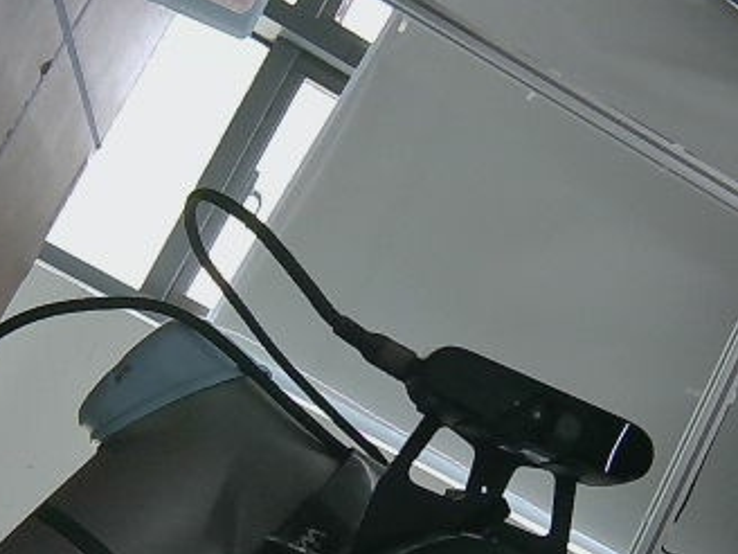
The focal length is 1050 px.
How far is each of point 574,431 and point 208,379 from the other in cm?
21.3

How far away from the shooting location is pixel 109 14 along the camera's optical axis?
1101 mm

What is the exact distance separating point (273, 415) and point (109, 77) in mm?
836

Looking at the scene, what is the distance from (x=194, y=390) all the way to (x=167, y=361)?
0.023m

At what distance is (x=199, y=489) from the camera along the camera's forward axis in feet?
1.561

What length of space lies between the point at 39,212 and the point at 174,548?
86.2 centimetres

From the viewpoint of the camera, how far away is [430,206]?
2.793 m

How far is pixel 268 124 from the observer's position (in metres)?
2.910

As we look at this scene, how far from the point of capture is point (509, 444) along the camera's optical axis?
1.206 ft

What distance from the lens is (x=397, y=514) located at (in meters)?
0.374

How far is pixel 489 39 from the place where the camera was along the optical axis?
1474 millimetres

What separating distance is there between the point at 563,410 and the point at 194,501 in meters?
0.194

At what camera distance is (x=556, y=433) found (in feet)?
1.178

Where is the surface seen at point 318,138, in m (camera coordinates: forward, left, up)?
(2.779, 0.132, 0.358)

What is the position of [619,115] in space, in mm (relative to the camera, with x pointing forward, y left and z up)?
(1508, -353, 225)

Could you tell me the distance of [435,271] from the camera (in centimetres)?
276.5

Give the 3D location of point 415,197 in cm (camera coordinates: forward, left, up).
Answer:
(278.9, -12.1, 20.8)
